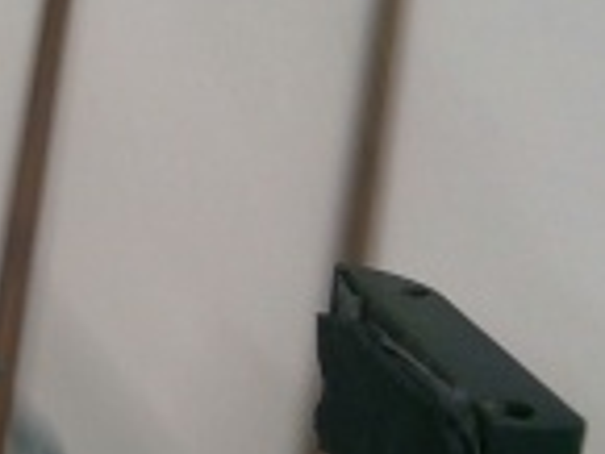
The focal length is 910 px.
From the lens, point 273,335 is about 17.4 centimetres away.
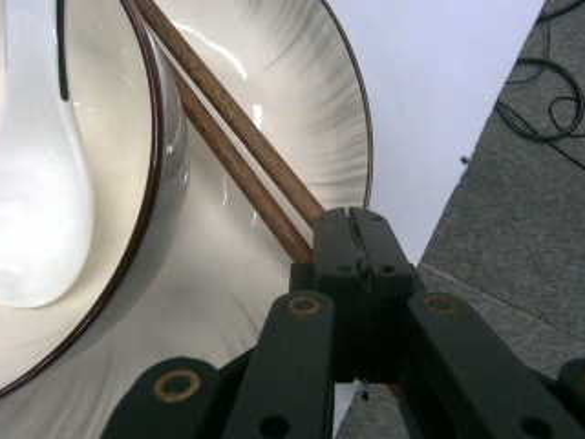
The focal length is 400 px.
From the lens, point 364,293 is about 8.0 centimetres away.
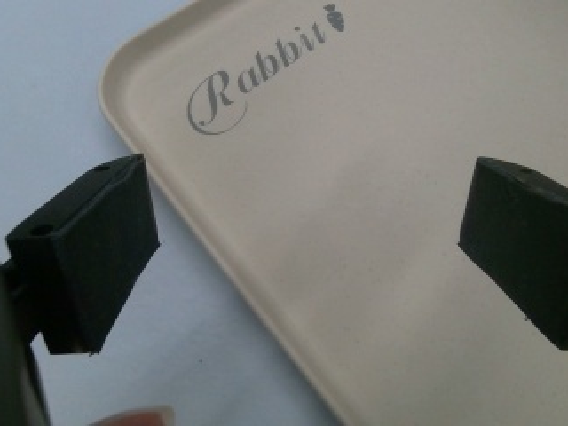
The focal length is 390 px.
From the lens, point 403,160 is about 17.4 centimetres away.
